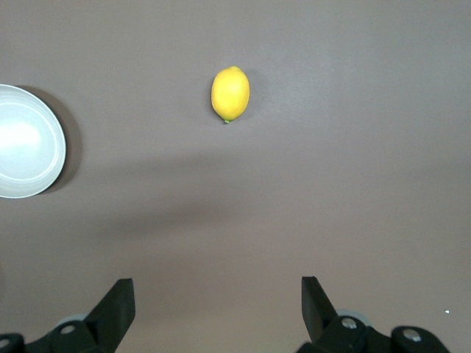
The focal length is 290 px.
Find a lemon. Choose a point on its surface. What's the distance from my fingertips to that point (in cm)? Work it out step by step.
Where the fingertips would meet: at (218, 281), depth ≈ 16.4 cm
Lemon: at (231, 87), depth ≈ 45.3 cm
Forward = object depth − fingertip depth = 45.3 − 16.4 = 28.9 cm
Right of the fingertips ≈ 0.1 cm
Down from the fingertips ≈ -20.3 cm
Distance = √(forward² + right² + down²) = √(28.9² + 0.1² + (-20.3)²) = 35.3 cm
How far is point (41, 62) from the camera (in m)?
0.493
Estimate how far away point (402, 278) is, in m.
0.590
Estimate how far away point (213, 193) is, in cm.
54.5
